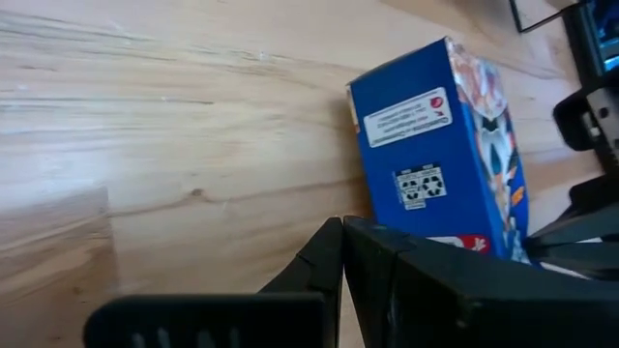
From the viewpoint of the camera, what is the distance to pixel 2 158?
6.7cm

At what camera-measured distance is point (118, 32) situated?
0.283ft

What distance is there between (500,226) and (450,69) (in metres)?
0.065

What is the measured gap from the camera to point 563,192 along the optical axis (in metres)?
0.315

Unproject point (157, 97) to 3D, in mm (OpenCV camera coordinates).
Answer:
(-45, -23, 90)

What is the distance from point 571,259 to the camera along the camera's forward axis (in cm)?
16.2

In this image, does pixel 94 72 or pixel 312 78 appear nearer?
pixel 94 72

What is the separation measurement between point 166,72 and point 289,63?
0.048m

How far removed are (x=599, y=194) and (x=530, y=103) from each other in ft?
0.527

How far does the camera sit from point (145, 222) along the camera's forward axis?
3.21 inches

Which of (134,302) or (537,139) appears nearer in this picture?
(134,302)

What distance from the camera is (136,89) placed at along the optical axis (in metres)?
0.086

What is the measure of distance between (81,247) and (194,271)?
27 mm

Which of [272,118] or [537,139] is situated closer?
[272,118]

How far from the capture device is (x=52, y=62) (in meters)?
0.076

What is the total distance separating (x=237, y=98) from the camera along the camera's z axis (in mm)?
106

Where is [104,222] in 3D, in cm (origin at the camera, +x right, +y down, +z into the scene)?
(-5.1, 1.1, 7.6)

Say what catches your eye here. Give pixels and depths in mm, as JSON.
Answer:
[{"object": "dark blue cereal box", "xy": [440, 154], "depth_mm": 122}, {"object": "wooden tabletop", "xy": [165, 126], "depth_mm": 90}]
